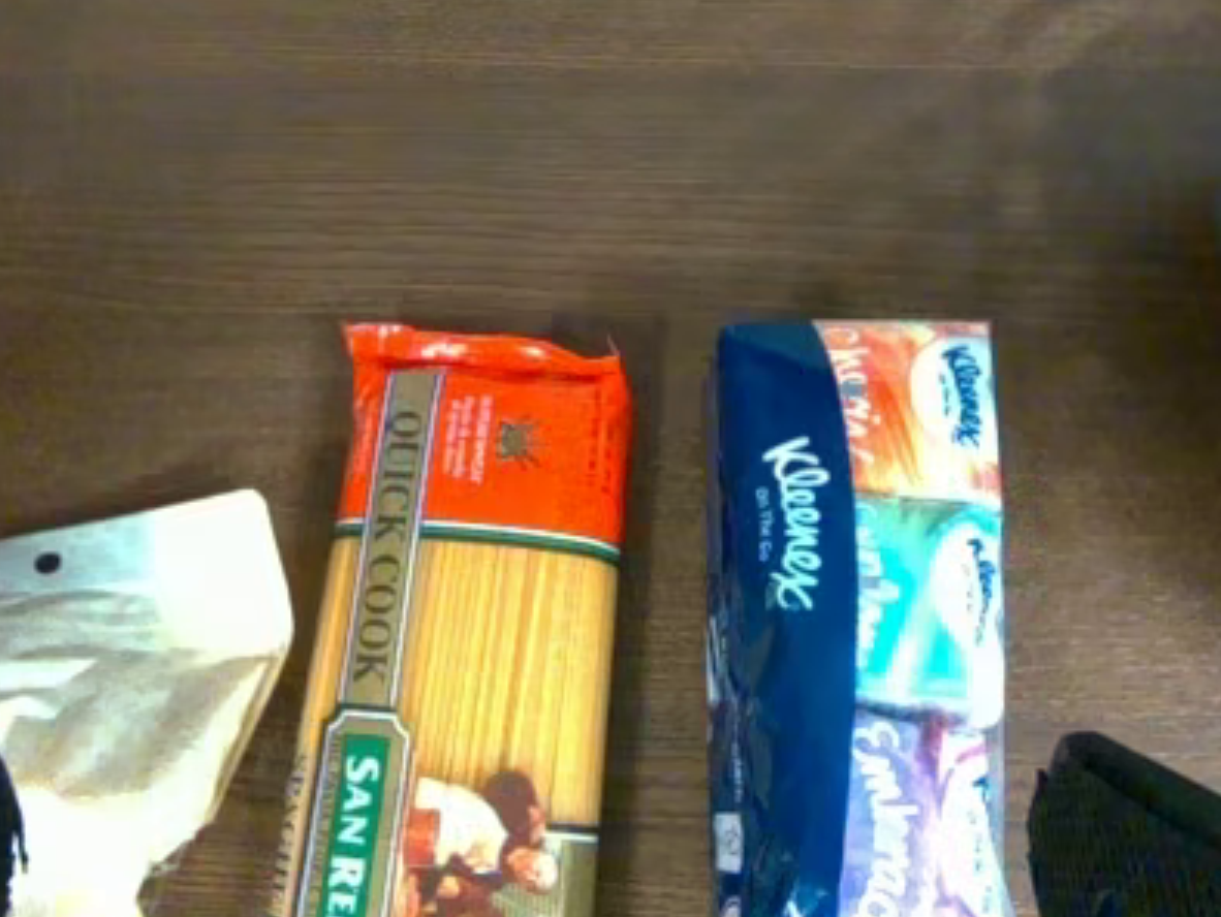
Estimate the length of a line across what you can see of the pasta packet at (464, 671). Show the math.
Physical span ~ 8.0 cm
Opposite edges: (316, 658), (606, 684)
Apparent span = sqrt((606 - 316)**2 + (684 - 658)**2) = 291 px
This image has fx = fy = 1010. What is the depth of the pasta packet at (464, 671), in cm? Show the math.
Depth = focal length * physical span / apparent span = 1010 * 8.0 / 291 = 27.8 cm
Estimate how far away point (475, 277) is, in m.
0.35
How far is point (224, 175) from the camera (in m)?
0.38
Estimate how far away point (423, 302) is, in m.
0.35
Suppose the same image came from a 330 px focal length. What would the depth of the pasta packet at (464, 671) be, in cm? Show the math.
Depth = focal length * physical span / apparent span = 330 * 8.0 / 291 = 9.1 cm
